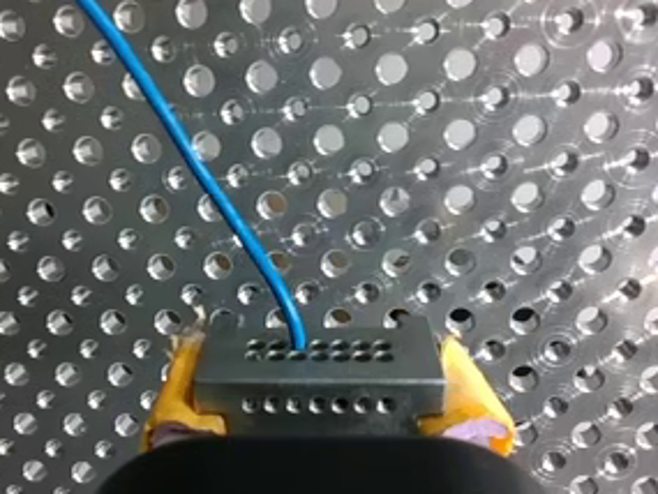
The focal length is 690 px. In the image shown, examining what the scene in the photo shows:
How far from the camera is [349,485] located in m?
0.080

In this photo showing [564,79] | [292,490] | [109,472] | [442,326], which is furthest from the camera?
[109,472]

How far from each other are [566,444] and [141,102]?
0.179 meters

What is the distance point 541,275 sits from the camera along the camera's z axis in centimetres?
22.2

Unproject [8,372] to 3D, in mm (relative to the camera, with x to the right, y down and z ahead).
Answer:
(-119, 47, 254)

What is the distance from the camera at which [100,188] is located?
23.1cm

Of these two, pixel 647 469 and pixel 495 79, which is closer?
pixel 495 79

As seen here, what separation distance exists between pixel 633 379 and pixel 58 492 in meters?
0.214

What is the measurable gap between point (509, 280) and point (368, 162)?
0.058 m

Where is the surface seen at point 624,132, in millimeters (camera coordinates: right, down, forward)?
(86, -33, 209)

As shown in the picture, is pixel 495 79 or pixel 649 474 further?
pixel 649 474

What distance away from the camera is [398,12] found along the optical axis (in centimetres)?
20.7

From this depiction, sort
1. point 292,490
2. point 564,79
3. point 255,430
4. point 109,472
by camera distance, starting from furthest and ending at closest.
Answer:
point 109,472 → point 564,79 → point 255,430 → point 292,490

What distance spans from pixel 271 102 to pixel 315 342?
10.9 centimetres

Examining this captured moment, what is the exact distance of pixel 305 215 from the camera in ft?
0.740

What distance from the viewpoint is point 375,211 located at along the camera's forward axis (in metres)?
0.223

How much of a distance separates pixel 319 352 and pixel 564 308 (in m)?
0.123

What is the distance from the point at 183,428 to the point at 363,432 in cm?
3.1

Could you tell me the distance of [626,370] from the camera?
226 mm

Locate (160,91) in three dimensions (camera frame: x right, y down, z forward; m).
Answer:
(-0.053, -0.049, 0.221)

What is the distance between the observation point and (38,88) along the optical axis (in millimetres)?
225

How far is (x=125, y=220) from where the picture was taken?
233 mm

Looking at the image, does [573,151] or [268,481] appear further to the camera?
[573,151]
